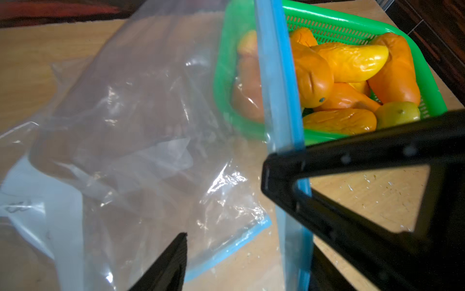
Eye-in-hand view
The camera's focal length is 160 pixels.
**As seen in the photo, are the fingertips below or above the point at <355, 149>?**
In the photo, the fingertips are below the point at <355, 149>.

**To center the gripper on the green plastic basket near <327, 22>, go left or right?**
Confirmed: right.

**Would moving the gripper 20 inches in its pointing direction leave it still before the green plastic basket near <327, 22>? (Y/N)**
N.

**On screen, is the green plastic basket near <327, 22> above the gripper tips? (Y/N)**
Y.

